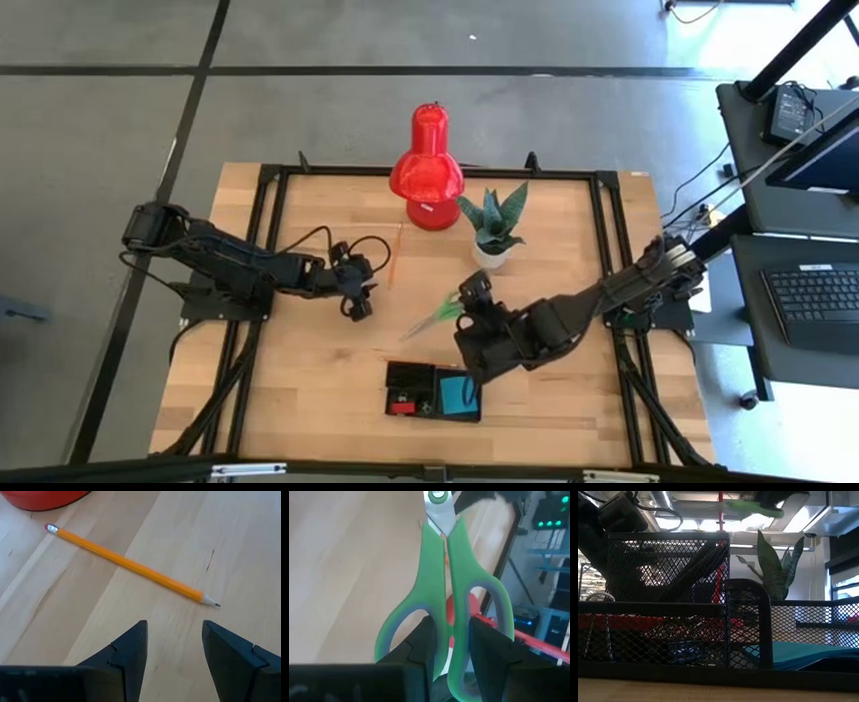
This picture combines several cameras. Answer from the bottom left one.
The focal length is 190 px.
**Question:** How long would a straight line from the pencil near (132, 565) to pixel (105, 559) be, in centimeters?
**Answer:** 3 cm

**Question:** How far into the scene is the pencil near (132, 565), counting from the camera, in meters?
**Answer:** 0.17 m

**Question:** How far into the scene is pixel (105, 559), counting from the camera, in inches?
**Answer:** 7 in

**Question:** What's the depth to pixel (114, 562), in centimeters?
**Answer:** 18 cm

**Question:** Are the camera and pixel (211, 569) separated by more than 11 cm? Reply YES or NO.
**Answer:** YES

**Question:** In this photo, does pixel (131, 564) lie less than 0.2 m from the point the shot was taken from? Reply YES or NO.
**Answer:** YES

